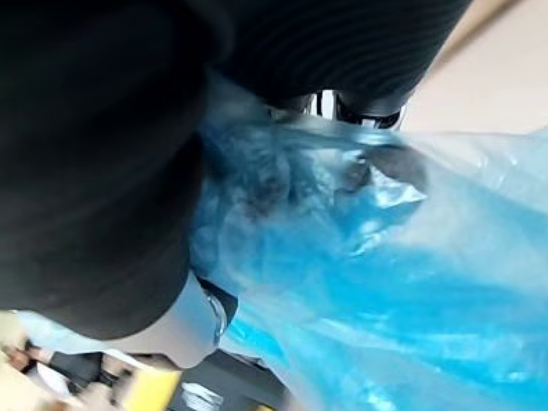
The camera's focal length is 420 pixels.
The gathered blue bag at (464, 302) is at a depth of 4.2 in.
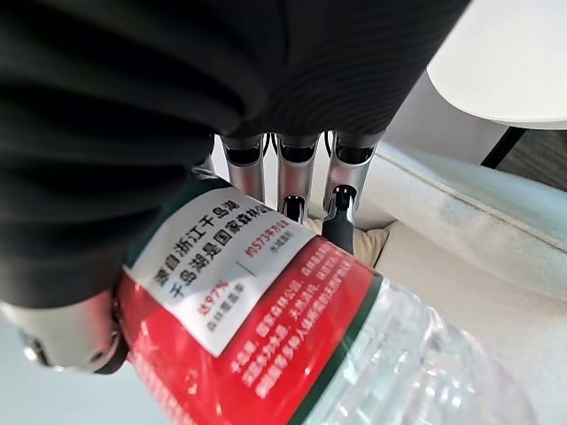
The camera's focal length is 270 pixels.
The label at (252, 300) is at a depth of 2.7 in.
